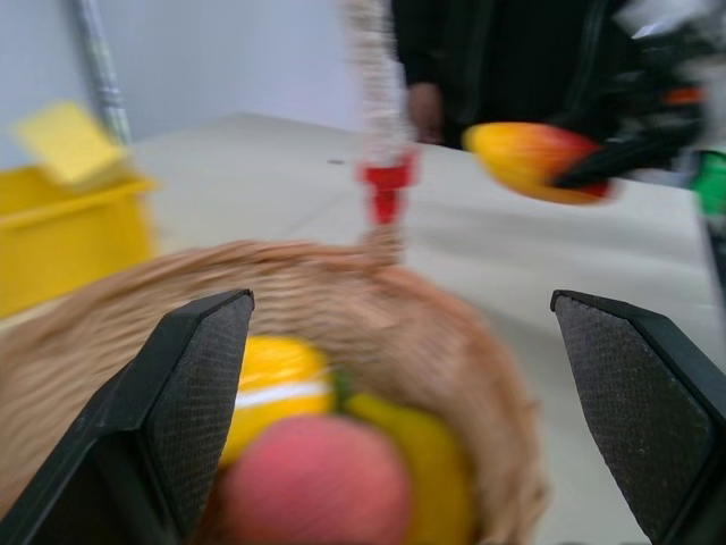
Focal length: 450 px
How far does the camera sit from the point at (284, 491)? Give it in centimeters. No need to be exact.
Roughly 16 cm.
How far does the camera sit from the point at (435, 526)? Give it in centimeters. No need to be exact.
Roughly 18 cm.
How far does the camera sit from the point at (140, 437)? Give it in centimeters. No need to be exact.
Roughly 6 cm.
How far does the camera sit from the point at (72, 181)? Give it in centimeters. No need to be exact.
Roughly 34 cm.
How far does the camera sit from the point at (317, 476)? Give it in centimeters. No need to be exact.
Roughly 16 cm.
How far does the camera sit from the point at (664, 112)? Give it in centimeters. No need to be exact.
Roughly 24 cm.
